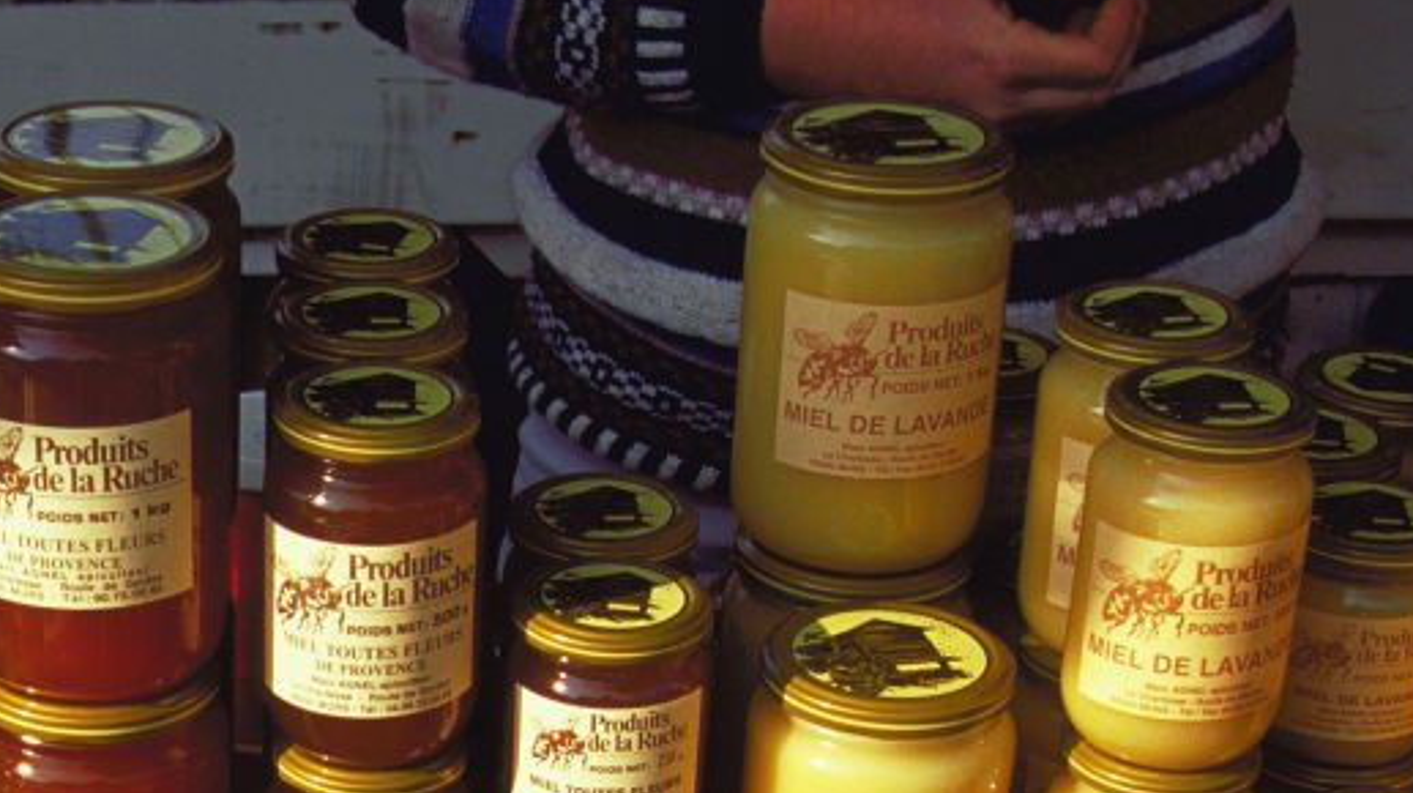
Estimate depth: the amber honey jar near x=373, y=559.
137 cm
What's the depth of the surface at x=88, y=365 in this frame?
134 cm
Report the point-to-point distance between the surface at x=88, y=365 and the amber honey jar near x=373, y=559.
10 cm
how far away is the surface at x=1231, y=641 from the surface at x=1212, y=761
4 cm
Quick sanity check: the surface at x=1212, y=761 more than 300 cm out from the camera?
nope
